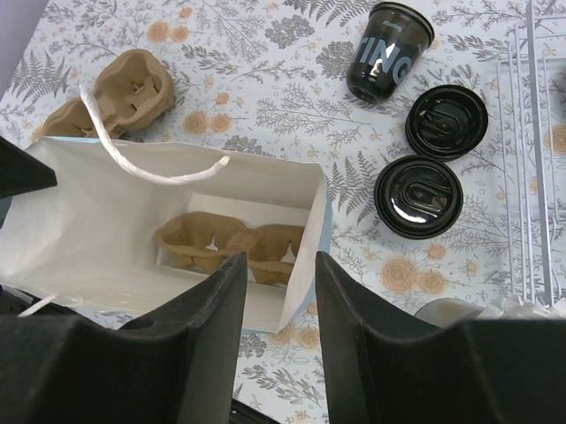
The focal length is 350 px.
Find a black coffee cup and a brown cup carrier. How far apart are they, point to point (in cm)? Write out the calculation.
Black coffee cup: pixel (398, 34), depth: about 41.1 cm
Brown cup carrier: pixel (187, 236), depth: about 41.9 cm
Difference in the image plane: about 34.9 cm
Depth difference = 41.9 - 41.1 = 0.8 cm
Straight-line distance = sqrt(difference in the image plane^2 + depth difference^2) = sqrt(34.9^2 + 0.8^2) = 34.9 cm
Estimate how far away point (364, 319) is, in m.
0.078
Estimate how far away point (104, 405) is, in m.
0.040
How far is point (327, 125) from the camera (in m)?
0.492
